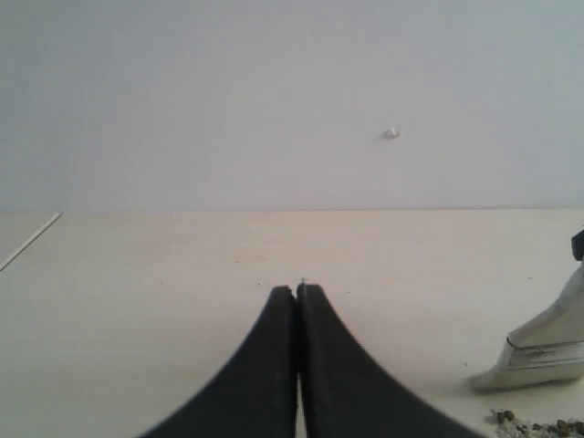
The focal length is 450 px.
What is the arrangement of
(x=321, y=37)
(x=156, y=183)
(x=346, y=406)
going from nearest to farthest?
(x=346, y=406)
(x=321, y=37)
(x=156, y=183)

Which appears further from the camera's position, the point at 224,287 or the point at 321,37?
the point at 321,37

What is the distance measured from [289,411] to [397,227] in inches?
23.95

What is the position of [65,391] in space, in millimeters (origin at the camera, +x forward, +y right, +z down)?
(383, -190, 163)

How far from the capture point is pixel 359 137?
2.156 ft

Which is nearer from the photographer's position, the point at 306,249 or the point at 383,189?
the point at 306,249

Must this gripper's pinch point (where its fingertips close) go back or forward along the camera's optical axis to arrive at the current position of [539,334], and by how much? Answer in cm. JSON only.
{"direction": "forward", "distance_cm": 21.7}

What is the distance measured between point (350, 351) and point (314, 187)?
2.017 ft

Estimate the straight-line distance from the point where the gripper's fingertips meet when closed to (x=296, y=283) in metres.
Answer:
0.41

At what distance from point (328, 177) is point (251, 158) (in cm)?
12.2

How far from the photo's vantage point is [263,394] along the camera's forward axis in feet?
0.23

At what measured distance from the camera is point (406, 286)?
1.697 ft

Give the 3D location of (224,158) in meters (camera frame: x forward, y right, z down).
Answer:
(0.673, -0.098, -0.061)

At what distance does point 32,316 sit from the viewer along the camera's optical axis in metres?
0.48

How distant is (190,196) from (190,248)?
122mm

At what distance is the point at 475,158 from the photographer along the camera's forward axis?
0.67 metres

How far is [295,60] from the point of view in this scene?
1.994 feet

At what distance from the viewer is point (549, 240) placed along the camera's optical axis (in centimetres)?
61.0

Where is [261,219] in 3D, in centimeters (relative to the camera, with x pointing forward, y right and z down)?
(69.0, -4.5, 3.2)

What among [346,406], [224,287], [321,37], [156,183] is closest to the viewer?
[346,406]

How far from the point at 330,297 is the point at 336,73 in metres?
0.30

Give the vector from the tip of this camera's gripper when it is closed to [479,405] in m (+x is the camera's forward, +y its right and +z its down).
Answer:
(0.242, 0.149, 0.133)

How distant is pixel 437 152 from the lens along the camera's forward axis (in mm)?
667

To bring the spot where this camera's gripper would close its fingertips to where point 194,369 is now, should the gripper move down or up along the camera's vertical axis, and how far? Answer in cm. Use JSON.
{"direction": "down", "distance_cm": 12.0}

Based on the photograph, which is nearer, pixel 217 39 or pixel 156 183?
pixel 217 39

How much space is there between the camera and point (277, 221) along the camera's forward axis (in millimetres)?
682

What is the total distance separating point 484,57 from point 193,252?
1.529 ft
